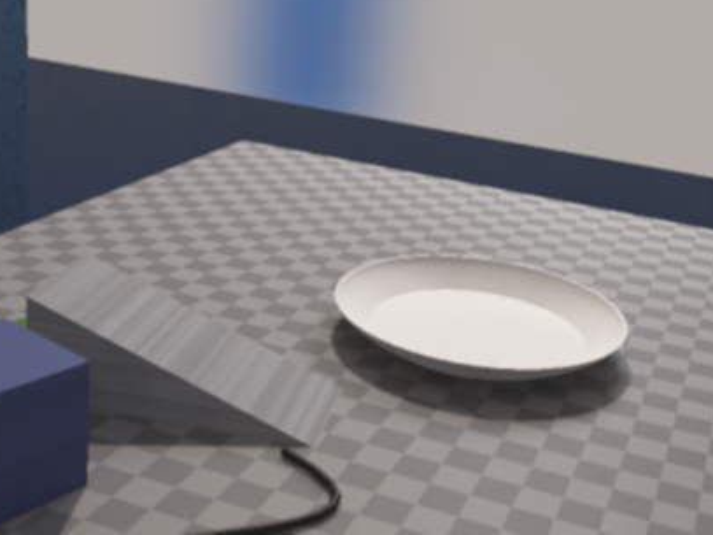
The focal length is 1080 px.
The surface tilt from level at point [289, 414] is 20°.
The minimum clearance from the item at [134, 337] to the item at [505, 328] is 2.8 centimetres.
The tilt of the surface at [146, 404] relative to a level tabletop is 90°.
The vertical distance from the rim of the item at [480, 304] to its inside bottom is 1.4 centimetres.
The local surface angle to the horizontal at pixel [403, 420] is 0°.
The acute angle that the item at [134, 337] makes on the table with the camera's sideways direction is 11°.
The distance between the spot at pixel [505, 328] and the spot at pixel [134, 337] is 20.1 centimetres.
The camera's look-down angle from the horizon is 20°.
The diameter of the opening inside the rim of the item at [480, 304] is 14.5 centimetres.
